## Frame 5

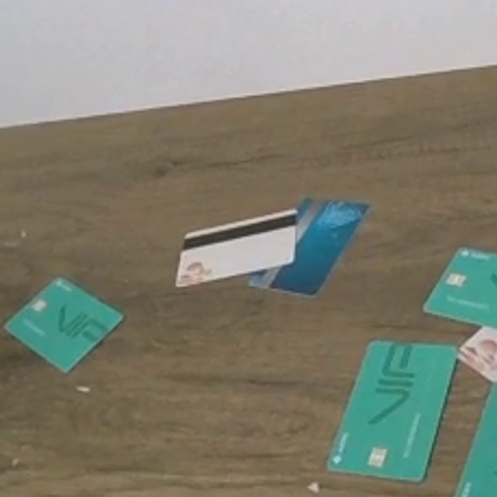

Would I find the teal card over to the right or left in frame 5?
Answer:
right
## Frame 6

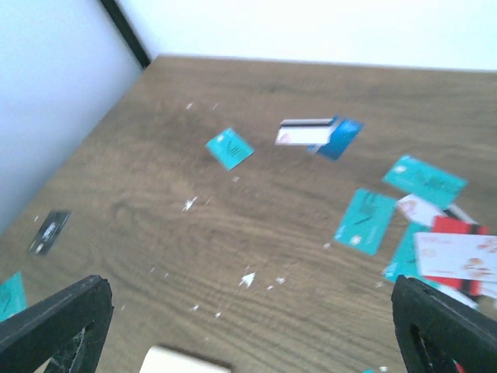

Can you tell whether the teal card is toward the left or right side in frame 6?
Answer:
right
